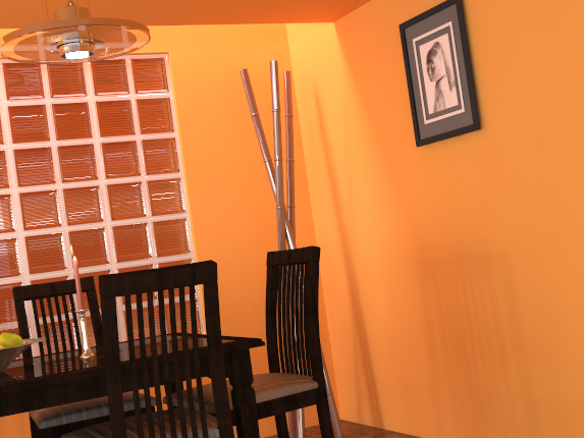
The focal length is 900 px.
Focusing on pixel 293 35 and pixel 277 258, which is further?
pixel 293 35

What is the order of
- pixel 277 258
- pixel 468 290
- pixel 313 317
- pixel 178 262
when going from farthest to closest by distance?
pixel 178 262, pixel 468 290, pixel 277 258, pixel 313 317

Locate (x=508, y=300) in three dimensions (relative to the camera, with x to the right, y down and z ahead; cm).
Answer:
(71, 27, 300)

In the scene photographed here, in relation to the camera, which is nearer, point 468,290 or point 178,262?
point 468,290

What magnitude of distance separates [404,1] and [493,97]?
1.98 ft

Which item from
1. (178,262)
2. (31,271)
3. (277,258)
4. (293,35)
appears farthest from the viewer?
(293,35)

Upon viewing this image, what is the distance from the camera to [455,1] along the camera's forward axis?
304cm

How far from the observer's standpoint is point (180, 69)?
3.92 metres

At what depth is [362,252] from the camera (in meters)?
3.79

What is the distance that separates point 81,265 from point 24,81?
78 cm

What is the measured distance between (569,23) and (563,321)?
0.89 metres

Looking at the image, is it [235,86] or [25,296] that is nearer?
[25,296]

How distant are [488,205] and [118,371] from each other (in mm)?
1500

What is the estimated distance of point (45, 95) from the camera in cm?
366

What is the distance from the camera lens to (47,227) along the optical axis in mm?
3612

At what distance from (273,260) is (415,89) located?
2.82 ft

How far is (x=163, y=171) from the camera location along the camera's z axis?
3.86 meters

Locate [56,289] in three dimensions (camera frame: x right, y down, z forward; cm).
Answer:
(-82, 25, 311)

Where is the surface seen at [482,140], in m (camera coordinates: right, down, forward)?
(0.63, -0.26, 3.03)

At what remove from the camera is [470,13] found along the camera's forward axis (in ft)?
9.89

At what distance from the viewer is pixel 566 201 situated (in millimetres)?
2722

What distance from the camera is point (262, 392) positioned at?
2603 millimetres

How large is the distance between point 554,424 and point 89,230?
1.95 metres
